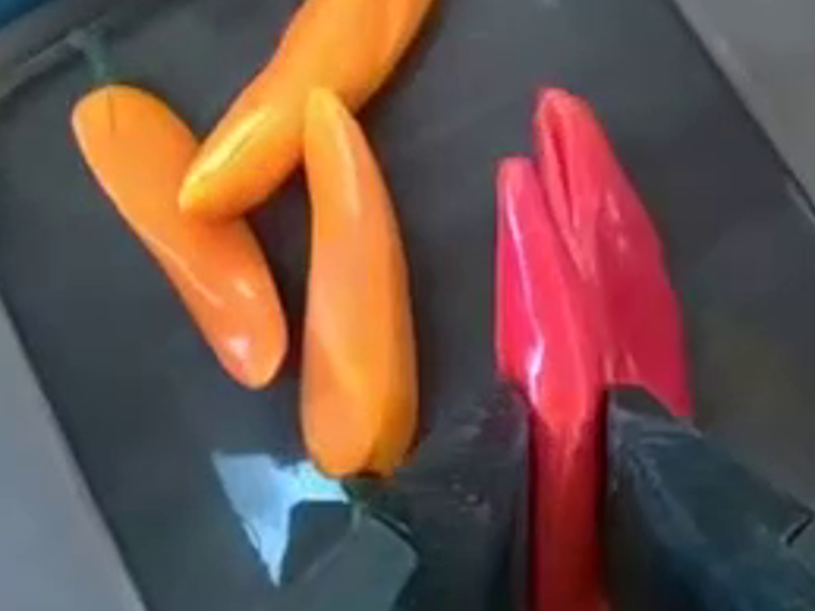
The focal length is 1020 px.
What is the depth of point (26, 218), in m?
0.170
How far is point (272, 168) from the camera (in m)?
0.152
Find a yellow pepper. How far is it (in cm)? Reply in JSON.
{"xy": [354, 29], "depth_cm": 15.6}
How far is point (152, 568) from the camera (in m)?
0.157
